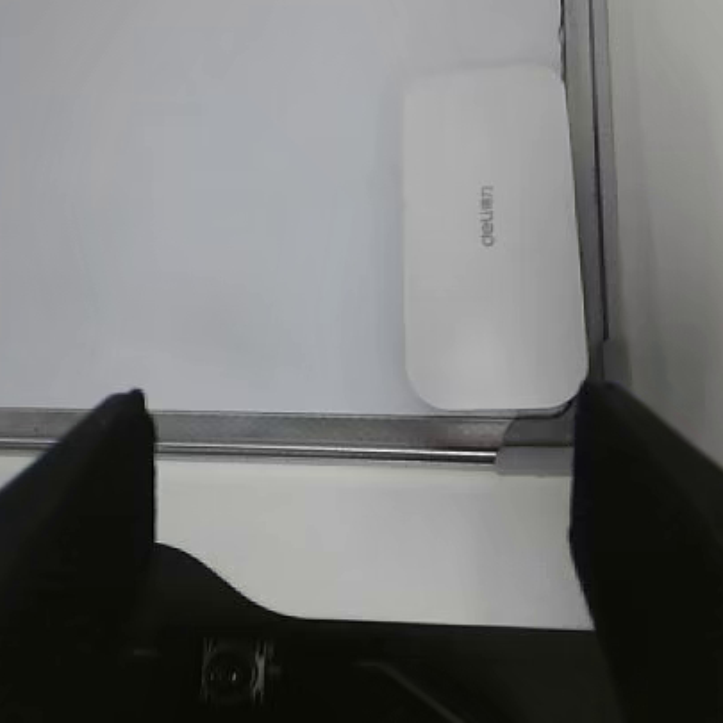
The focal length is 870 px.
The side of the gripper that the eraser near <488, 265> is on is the right.
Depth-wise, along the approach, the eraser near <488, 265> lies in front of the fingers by 0.187 m.
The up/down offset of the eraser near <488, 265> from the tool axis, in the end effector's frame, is 0.059 m down.
